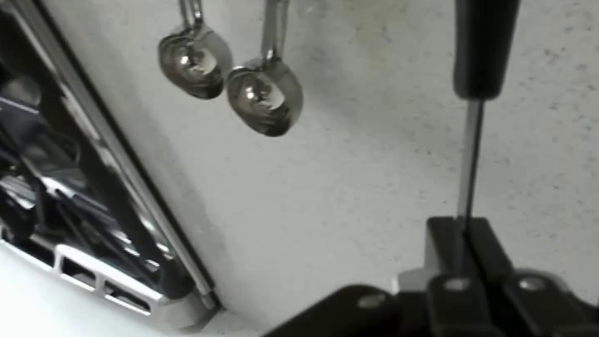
The surface at [453, 170] has a depth from the camera of 315 mm.
The distance between the lens and the surface at [26, 240] is 873 mm.
From the viewpoint of this photo, the surface at [387, 18] is 275 mm away.
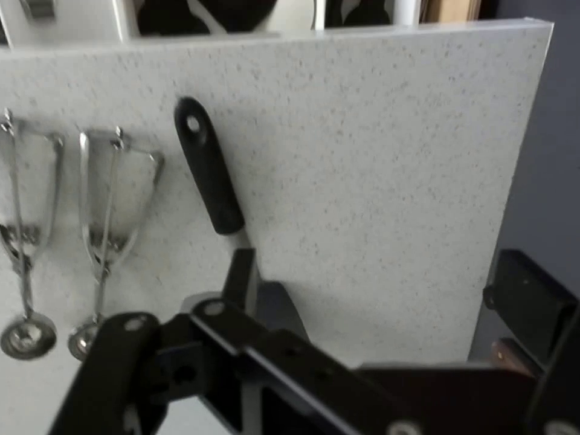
The surface at [453, 103] has a depth from the camera of 382 mm.
The distance between the lens and the pale counter located at [357, 151] is 386 mm.
From the viewpoint of this photo, the surface at [396, 180] is 409 mm away.
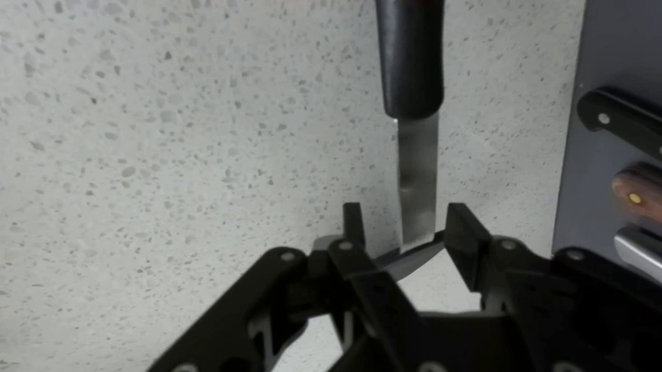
The counter located at [181, 155] has a depth from the camera of 158 mm.
The distance between the lens and the surface at [523, 222] is 339 mm.
From the viewpoint of this photo, the surface at [237, 133] is 164 mm away.
